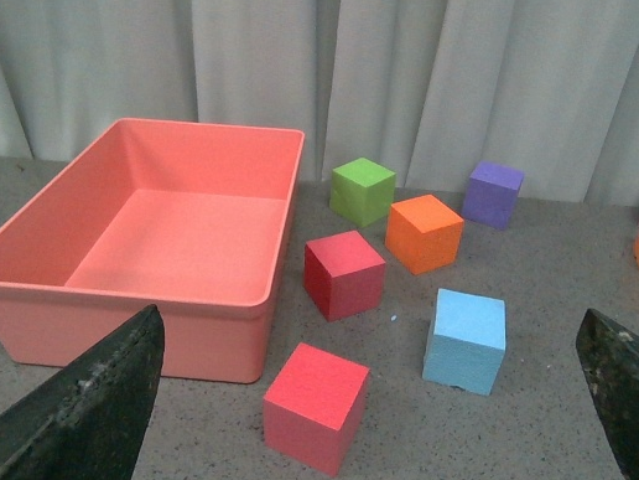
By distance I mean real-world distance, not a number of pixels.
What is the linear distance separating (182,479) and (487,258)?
41.5cm

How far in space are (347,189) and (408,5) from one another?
24.1 centimetres

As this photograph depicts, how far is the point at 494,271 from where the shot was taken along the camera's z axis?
22.71 inches

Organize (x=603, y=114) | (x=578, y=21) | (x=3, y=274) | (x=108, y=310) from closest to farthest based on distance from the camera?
(x=108, y=310) < (x=3, y=274) < (x=578, y=21) < (x=603, y=114)

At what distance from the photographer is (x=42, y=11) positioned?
0.644 m

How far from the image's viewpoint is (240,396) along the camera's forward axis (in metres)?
0.413

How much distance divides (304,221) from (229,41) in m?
0.252

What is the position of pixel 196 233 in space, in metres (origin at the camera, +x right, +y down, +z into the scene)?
(-0.150, -0.008, 0.603)

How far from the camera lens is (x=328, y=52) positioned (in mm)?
653

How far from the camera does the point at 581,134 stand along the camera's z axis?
663 millimetres

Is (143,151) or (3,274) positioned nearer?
(3,274)

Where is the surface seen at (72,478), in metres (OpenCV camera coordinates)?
(-0.035, 0.034, 0.070)

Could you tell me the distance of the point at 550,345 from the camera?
1.580ft

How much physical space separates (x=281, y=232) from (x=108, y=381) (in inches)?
13.92

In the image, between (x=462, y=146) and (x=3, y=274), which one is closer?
(x=3, y=274)

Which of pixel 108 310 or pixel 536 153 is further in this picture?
pixel 536 153

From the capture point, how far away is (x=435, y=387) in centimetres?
43.2

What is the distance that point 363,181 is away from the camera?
614 mm

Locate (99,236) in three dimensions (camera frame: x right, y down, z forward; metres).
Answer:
(-0.259, -0.005, 0.582)

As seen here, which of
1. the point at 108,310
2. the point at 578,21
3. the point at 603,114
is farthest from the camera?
the point at 603,114

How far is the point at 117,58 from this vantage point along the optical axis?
0.646 metres

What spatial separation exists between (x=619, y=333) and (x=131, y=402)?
0.288 ft

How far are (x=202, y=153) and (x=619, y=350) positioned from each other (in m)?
0.615
